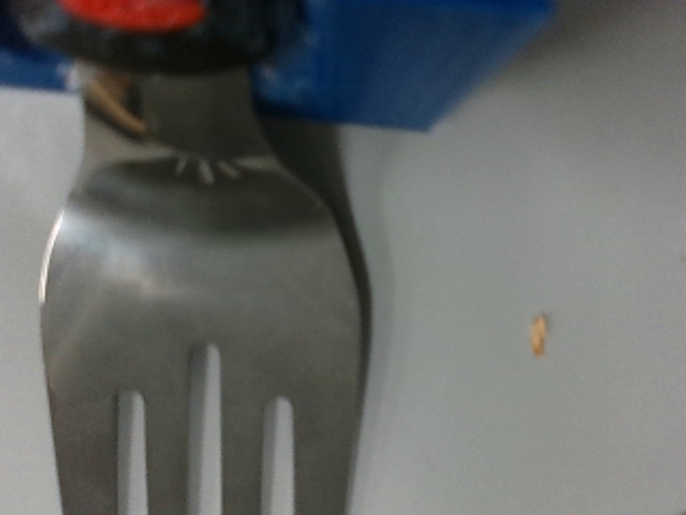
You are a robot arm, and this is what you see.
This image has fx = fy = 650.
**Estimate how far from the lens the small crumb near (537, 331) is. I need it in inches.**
Approx. 3.6 in

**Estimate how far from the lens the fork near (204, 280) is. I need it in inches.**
Approx. 3.2 in

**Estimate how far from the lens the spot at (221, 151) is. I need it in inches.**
Approx. 2.8 in

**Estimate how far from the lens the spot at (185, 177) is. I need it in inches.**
Approx. 2.9 in

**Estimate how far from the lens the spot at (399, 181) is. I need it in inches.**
Approx. 3.3 in

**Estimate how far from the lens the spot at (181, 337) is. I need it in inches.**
Approx. 3.4 in

